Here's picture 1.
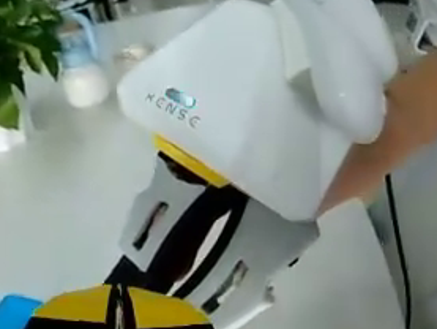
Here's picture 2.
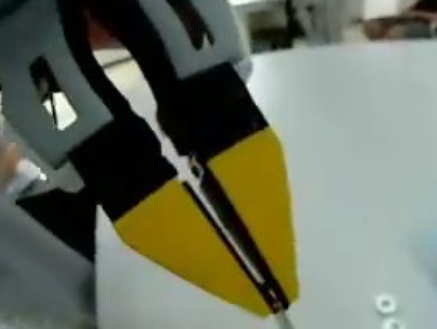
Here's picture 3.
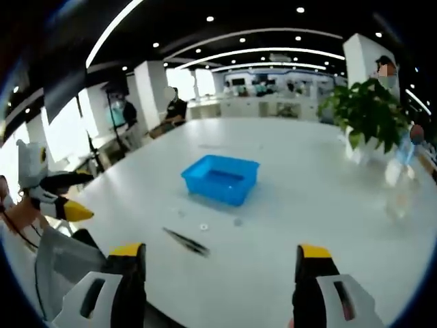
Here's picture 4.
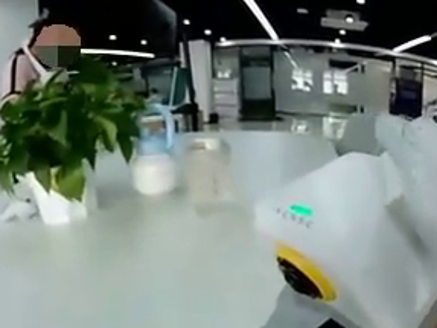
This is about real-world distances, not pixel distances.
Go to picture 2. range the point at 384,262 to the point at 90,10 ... 24.9 cm.
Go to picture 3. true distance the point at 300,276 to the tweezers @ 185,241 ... 23.4 cm.
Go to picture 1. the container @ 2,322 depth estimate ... 24.2 cm.
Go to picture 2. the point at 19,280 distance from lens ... 22.9 cm.
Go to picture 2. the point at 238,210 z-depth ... 8.2 cm.
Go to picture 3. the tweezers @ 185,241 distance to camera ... 25.2 cm.
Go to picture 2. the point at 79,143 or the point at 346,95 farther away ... The point at 346,95.
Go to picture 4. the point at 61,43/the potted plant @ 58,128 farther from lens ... The point at 61,43.
